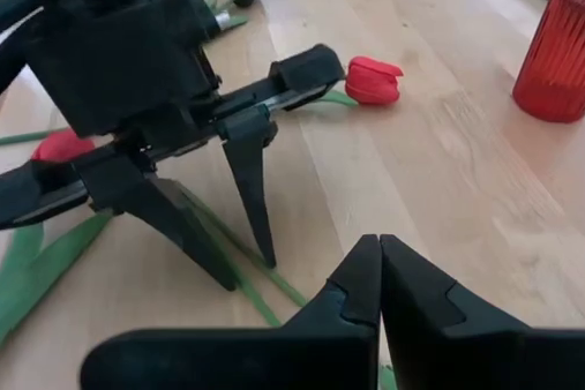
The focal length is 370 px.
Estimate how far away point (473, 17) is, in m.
0.385
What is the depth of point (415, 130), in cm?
28.2
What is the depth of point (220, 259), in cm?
20.0
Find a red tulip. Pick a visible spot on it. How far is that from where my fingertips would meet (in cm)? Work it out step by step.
Where the fingertips would meet: at (382, 247), depth ≈ 10.9 cm
Red tulip: at (370, 77), depth ≈ 28.5 cm
Forward = object depth − fingertip depth = 28.5 − 10.9 = 17.6 cm
Right of the fingertips ≈ 0.9 cm
Down from the fingertips ≈ -10.0 cm
Distance = √(forward² + right² + down²) = √(17.6² + 0.9² + (-10.0)²) = 20.3 cm
